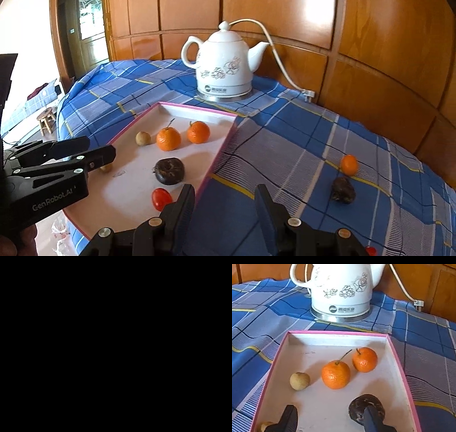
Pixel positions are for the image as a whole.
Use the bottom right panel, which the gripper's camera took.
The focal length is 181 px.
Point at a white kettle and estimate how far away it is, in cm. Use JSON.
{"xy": [344, 284], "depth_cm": 35.1}
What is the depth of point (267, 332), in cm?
35.7
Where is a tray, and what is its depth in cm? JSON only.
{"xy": [390, 378], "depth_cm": 27.3}
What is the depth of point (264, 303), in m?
0.498
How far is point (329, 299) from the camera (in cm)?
37.7
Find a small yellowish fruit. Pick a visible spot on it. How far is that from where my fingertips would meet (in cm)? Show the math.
Where the fingertips would meet: at (329, 409), depth: about 13.1 cm
Small yellowish fruit: at (299, 381), depth: about 24.3 cm
Forward = object depth - fingertip depth = 24.3 - 13.1 = 11.2 cm
Right of the fingertips: about -4.0 cm
Down from the fingertips: about -0.9 cm
Total distance = sqrt(forward^2 + right^2 + down^2) = sqrt(11.2^2 + (-4.0)^2 + (-0.9)^2) = 11.9 cm
